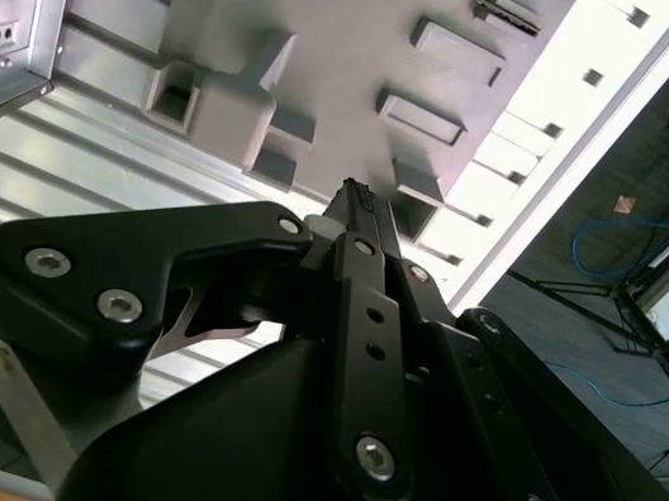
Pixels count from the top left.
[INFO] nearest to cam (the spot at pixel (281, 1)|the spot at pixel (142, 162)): the spot at pixel (281, 1)
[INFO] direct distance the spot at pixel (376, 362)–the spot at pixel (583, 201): 1.35 m
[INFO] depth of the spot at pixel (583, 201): 1.27 m
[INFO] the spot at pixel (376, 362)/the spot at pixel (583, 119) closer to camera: the spot at pixel (376, 362)
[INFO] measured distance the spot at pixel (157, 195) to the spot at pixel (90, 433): 0.33 m
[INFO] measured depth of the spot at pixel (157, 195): 0.37 m
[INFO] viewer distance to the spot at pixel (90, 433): 0.07 m
